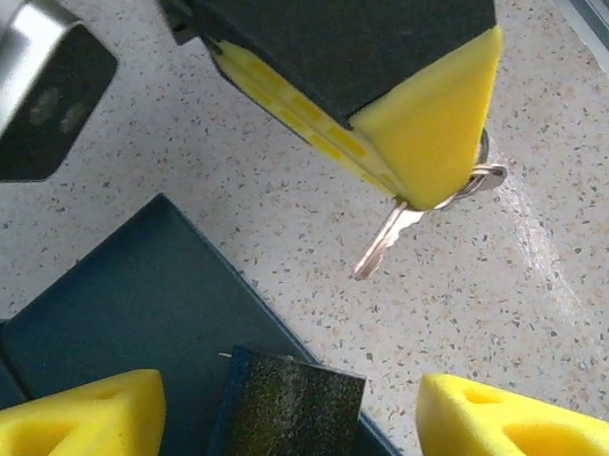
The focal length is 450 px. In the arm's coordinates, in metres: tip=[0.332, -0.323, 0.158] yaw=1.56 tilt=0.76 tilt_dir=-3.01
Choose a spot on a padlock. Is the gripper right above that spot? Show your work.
Padlock: pixel (289, 421)
Where the gripper would land: (289, 398)
Offset right in the picture ≈ 0.000 m
Offset up in the picture ≈ -0.005 m
Picture right, in the arm's axes = (cos(yaw), sin(yaw)) = (cos(1.56), sin(1.56)) = (0.011, 1.000)
Picture up, in the arm's axes = (-sin(yaw), cos(yaw)) = (-1.000, 0.011)
Move = offset right × picture right + offset up × picture up = 0.000 × (0.011, 1.000) + (-0.005) × (-1.000, 0.011) = (0.005, 0.000) m
New position = tip + move = (0.332, -0.323) + (0.005, 0.000) = (0.337, -0.323) m
Distance to move = √(0.005² + 0.000²) = 0.005 m
Lined up (within 0.02 m)? 0.005 < 0.02, so yes
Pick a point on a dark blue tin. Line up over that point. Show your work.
Dark blue tin: pixel (133, 303)
Where the gripper would land: (289, 398)
Offset right in the picture ≈ -0.045 m
Offset up in the picture ≈ 0.023 m
Picture right, in the arm's axes = (cos(yaw), sin(yaw)) = (cos(1.56), sin(1.56)) = (0.011, 1.000)
Picture up, in the arm's axes = (-sin(yaw), cos(yaw)) = (-1.000, 0.011)
Move = offset right × picture right + offset up × picture up = -0.045 × (0.011, 1.000) + 0.023 × (-1.000, 0.011) = (-0.023, -0.045) m
New position = tip + move = (0.332, -0.323) + (-0.023, -0.045) = (0.309, -0.368) m
Distance to move = √((-0.023)² + (-0.045)²) = 0.051 m
Already lined up (within 0.02 m)? 0.051 ≥ 0.02, so no
